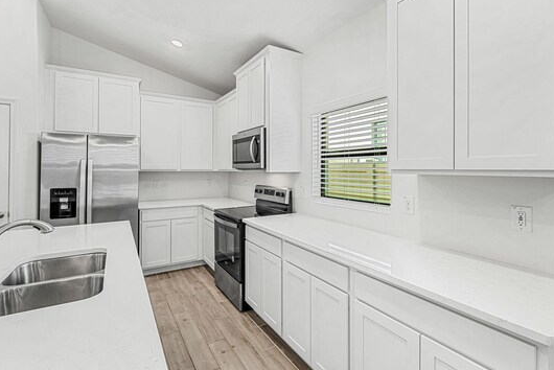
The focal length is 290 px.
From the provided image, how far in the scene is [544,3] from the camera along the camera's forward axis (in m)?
1.10

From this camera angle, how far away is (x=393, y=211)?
6.85ft

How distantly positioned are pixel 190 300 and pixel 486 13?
3229 mm

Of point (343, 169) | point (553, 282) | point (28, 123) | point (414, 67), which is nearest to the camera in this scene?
point (553, 282)

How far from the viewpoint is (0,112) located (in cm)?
294

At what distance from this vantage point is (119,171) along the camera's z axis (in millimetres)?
3375

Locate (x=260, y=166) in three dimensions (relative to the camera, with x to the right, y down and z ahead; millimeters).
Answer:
(-165, -189, 2966)

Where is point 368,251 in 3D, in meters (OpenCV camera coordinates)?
(0.53, 0.38, 1.74)

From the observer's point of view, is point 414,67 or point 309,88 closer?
point 414,67

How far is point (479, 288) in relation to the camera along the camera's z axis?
1.20 meters

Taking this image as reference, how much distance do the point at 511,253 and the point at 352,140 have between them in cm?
133

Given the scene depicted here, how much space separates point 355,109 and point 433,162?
105 cm

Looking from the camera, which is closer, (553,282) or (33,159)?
(553,282)

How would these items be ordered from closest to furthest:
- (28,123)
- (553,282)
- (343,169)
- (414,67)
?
1. (553,282)
2. (414,67)
3. (343,169)
4. (28,123)

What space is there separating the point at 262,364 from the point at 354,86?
220 cm

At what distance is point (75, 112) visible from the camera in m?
3.43

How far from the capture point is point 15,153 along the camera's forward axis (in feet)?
9.85

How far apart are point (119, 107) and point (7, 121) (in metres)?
1.10

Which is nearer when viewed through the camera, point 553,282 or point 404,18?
point 553,282

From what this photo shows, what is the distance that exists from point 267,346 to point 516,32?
2412mm

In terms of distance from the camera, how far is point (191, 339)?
241 centimetres

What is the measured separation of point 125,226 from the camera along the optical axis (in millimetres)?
2277

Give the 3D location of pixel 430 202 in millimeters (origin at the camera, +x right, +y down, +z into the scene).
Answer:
(956, 105, 1853)
